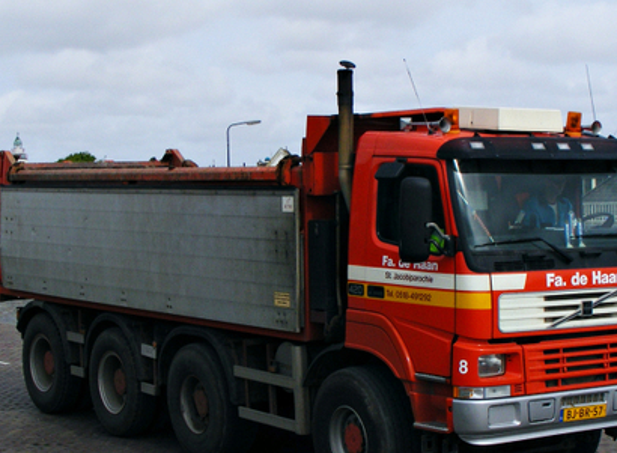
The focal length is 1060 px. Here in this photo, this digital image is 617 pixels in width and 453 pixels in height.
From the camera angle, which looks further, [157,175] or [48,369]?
[48,369]

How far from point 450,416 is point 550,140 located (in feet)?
7.50

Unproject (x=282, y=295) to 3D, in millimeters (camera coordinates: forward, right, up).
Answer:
(9060, -224, -590)

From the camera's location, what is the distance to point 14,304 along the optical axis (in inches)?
1065

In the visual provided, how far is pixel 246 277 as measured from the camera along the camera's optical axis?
31.1 ft

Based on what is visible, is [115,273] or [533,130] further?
[115,273]

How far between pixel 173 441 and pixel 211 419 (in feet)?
4.72

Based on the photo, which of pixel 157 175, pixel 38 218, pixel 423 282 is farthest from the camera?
pixel 38 218

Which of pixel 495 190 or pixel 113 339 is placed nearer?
pixel 495 190

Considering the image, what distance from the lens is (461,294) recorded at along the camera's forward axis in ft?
24.7

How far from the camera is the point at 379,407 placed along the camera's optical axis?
26.3ft

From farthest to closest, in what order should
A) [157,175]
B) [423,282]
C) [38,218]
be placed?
[38,218], [157,175], [423,282]

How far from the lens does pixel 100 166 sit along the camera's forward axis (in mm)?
12382

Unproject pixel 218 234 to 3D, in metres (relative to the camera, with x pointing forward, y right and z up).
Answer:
(9.83, -0.82, -0.07)

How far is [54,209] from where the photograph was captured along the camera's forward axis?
12383mm

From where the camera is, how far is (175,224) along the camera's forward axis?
1041 centimetres

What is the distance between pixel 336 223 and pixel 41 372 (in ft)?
18.9

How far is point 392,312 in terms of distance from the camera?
812 centimetres

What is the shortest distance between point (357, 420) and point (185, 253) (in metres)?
2.81

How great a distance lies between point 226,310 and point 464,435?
2.98 metres

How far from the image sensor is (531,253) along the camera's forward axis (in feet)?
25.2

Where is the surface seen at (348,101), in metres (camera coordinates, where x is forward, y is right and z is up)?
(8.71, 0.33, 1.02)

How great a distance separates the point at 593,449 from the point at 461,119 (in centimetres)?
308
